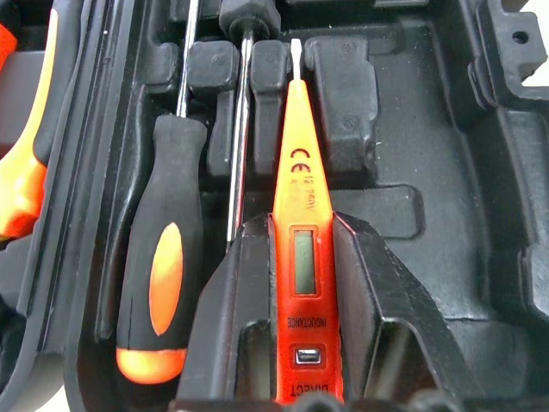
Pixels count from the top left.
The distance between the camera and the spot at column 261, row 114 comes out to 11.5 centimeters.
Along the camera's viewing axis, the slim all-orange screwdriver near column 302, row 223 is 9.2 centimeters out.
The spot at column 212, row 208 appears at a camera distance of 12.0 centimeters.
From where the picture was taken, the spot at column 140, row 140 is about 11.5 centimeters away.
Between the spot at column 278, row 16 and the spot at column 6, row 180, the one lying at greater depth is the spot at column 278, row 16.
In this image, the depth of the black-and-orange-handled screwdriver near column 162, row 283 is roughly 9.6 centimeters.
